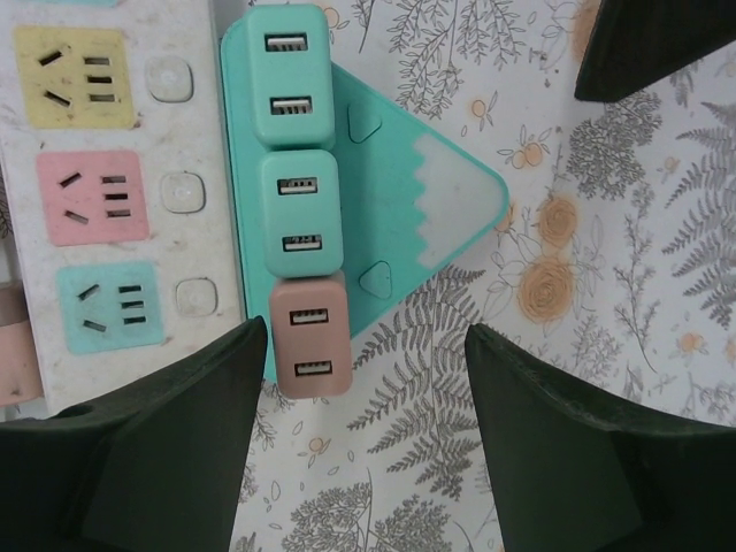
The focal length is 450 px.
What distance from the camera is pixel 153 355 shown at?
18.1 cm

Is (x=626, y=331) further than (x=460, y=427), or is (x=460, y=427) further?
(x=626, y=331)

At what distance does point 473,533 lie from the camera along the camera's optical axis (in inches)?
11.11

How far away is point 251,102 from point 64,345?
118mm

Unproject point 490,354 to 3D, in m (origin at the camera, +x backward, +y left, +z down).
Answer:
(-0.118, -0.031, 0.021)

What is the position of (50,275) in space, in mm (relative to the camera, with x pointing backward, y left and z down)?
(-166, 119, 0)

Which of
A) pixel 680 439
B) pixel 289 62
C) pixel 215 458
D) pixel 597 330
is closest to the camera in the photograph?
pixel 680 439

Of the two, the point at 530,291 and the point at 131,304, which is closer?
the point at 131,304

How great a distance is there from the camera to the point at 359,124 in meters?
0.184

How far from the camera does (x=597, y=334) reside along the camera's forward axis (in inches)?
11.34

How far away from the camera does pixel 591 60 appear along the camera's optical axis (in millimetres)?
123

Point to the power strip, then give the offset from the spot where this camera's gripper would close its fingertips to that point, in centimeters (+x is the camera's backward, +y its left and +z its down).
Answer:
(115, 173), offset (-1.8, 9.3, -5.7)

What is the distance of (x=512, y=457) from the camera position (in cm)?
10.0

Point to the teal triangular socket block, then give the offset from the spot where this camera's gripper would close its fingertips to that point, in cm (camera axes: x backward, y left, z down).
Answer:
(403,196), offset (-4.5, -1.6, -5.3)

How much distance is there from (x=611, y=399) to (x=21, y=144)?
0.644 feet

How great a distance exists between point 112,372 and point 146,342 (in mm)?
17

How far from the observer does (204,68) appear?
0.171 metres

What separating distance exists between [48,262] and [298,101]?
112mm

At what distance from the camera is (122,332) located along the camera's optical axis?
0.578 ft

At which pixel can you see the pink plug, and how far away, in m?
(307, 339), 0.148 m
